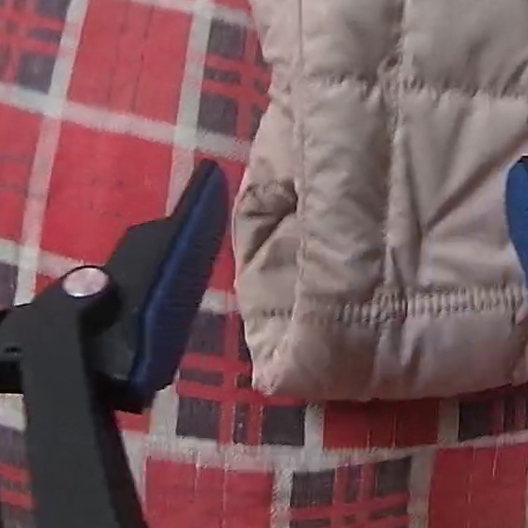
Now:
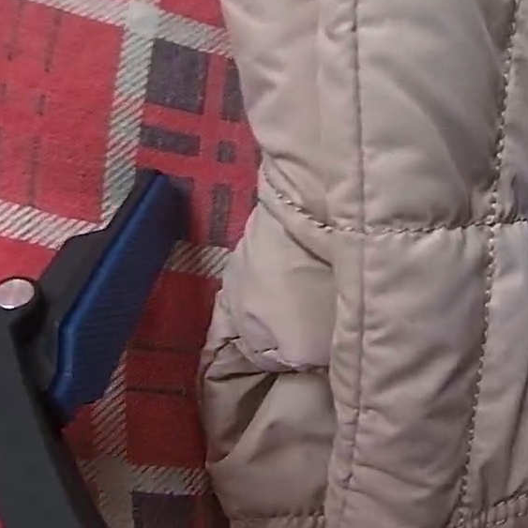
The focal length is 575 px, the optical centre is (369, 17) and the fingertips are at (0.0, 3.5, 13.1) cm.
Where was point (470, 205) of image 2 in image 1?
[374, 72]
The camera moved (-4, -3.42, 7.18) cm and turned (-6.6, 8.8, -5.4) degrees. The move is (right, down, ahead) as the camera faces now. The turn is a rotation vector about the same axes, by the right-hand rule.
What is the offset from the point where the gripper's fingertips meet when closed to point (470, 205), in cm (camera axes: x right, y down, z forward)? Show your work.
Match in image 1: (374, 72)
Lens distortion: small
Corrected for the turn = (374, 72) rotated by (6.6, -8.8, 5.4) degrees = (283, 2)
Disparity in y = 2 − 205 = -203 px
Pixels from centre = 2 − 17 = -15 px
Depth = (focal length × move down − pixels from centre × move ahead) ÷ disparity = (575 × (-3.42) − (-15) × 7.18) ÷ (-203) = (-1966.5 − (-107.7)) ÷ (-203) = -1858.8 ÷ (-203) = 9.2 cm
Right of the camera ≈ 1.7 cm
Down from the camera ≈ 3.2 cm
From the fingertips = (right, down, depth) − fingertips = (1.7, 3.2, 9.2) − (0.0, 3.5, 13.1) = (1.7, -0.3, -3.9) cm
Is that point where the fingertips would close? maybe
